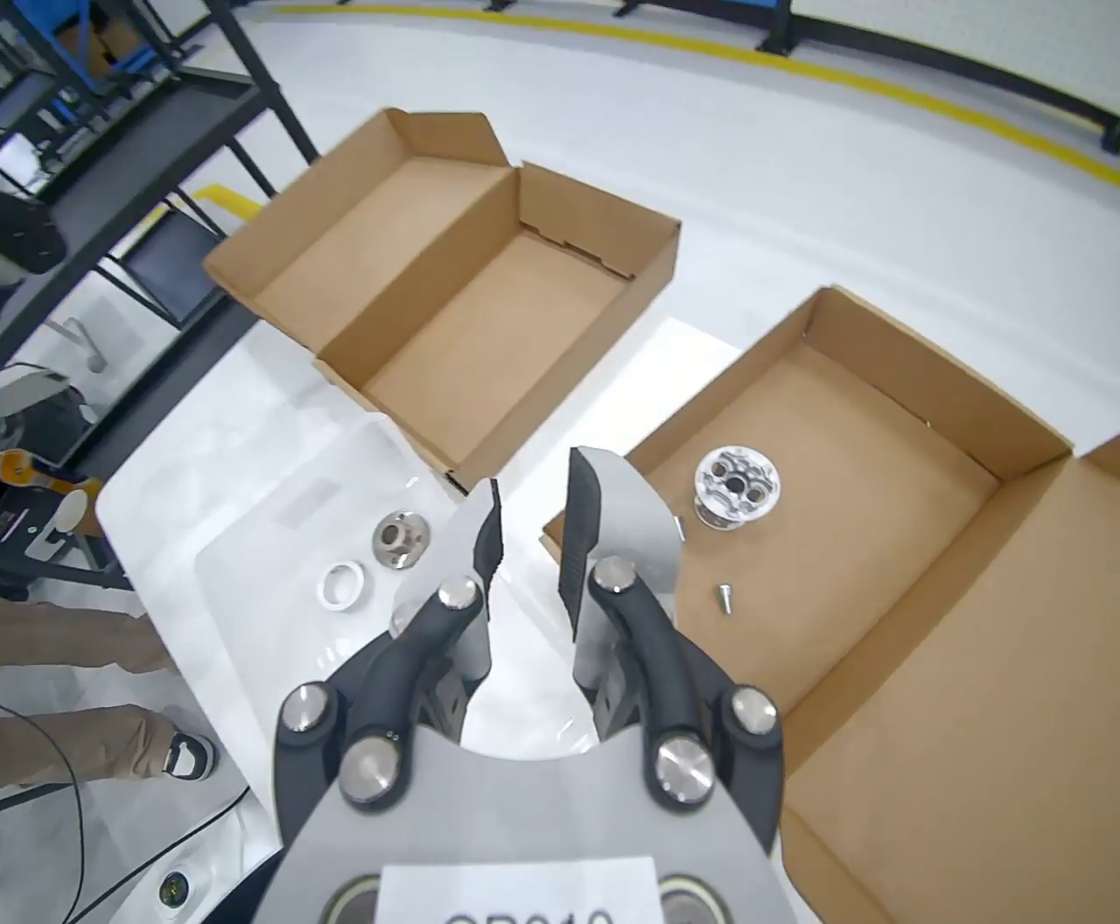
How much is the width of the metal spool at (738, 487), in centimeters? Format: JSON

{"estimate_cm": 5.9}

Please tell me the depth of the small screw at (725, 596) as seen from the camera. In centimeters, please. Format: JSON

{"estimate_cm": 32.0}

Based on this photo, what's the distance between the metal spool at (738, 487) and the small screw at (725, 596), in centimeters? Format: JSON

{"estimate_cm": 8.4}

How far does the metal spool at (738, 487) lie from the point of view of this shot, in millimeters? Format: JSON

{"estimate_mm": 309}

